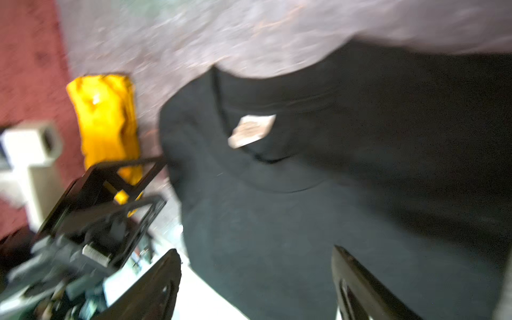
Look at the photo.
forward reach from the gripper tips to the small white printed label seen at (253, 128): 10.4 cm
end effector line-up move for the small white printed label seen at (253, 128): 0.1 cm left; 3.4 cm up
